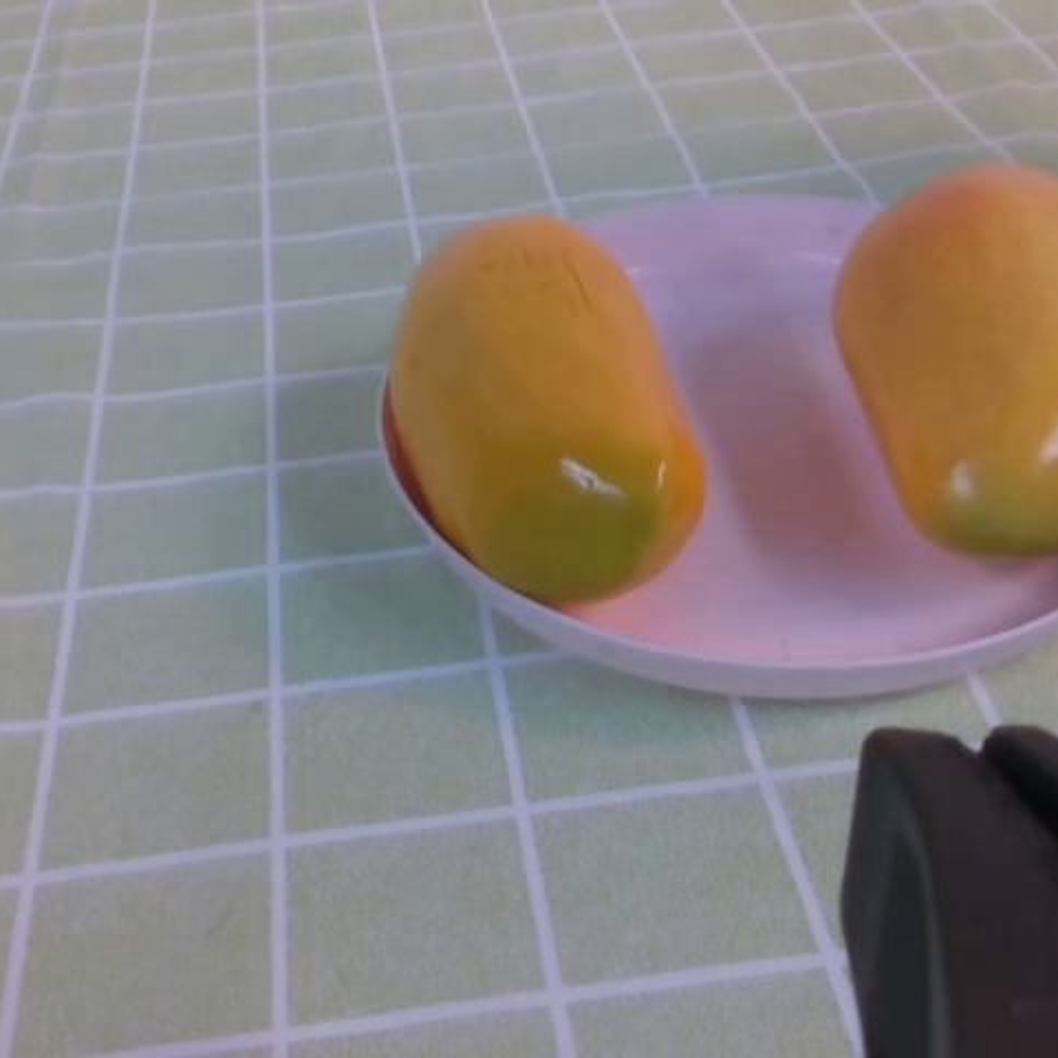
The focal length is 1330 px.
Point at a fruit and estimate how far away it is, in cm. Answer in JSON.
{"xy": [547, 439], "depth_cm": 26.8}
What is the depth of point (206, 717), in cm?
29.0
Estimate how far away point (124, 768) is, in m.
0.28
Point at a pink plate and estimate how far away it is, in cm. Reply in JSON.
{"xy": [805, 589], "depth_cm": 29.9}
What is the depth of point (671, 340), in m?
0.38
